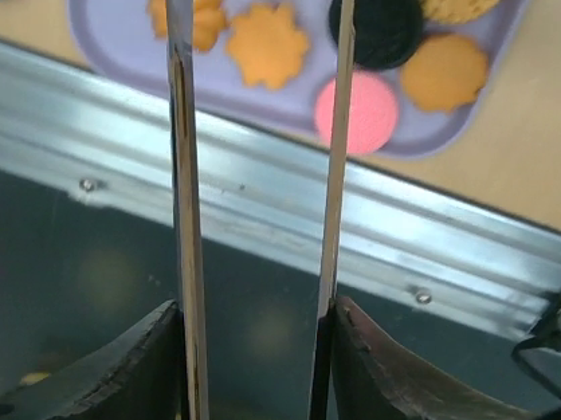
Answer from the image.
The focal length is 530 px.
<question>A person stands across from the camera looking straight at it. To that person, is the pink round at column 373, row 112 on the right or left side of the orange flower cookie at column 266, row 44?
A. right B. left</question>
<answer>B. left</answer>
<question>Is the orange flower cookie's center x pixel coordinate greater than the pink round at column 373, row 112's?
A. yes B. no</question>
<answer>B. no</answer>
